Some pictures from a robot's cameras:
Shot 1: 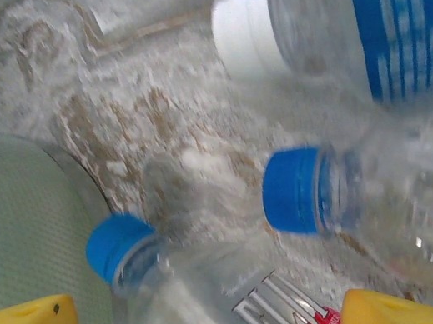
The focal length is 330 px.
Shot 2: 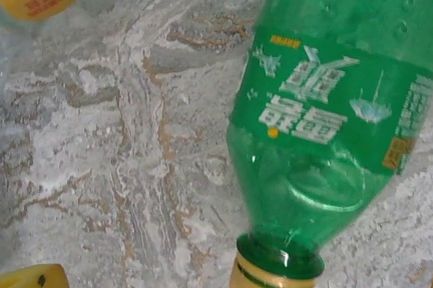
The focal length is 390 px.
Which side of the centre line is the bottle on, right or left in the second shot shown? right
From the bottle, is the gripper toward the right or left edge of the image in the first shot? left
